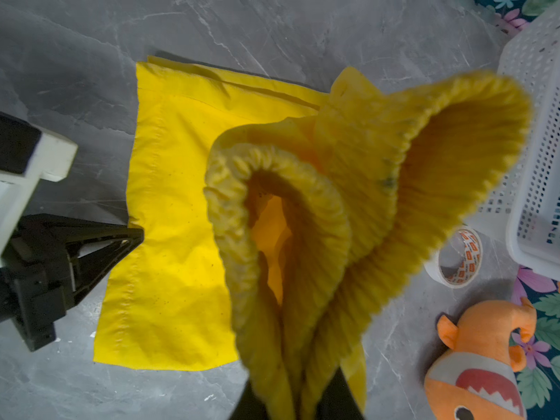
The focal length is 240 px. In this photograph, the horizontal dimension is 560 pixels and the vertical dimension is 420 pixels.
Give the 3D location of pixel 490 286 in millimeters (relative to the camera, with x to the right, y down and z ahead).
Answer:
(370, 126, 394)

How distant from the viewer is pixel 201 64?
0.883 feet

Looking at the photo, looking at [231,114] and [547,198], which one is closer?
[231,114]

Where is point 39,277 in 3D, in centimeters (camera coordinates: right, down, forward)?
(-15.5, 4.0, 16.3)

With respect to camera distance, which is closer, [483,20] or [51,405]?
[51,405]

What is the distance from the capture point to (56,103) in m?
0.246

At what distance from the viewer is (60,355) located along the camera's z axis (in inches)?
10.61

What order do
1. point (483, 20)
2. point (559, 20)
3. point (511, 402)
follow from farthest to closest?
1. point (483, 20)
2. point (511, 402)
3. point (559, 20)

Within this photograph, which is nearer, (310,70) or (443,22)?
(310,70)

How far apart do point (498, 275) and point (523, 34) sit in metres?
0.359

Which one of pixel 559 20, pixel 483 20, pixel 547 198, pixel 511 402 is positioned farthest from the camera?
pixel 547 198

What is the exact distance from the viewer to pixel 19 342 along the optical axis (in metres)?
0.261

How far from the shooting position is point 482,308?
0.358 metres

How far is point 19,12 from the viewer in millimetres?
233

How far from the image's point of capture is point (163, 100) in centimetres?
25.7

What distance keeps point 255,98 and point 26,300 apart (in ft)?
0.822

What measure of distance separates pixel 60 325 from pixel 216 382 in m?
0.181

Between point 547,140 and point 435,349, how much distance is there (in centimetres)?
39.2

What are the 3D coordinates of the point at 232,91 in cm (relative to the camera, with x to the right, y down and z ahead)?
(-5.4, -13.0, 27.3)

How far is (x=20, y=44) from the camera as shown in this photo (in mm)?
236

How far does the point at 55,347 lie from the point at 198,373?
151mm

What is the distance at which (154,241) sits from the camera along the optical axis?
0.880 ft

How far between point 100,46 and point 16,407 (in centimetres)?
35.9
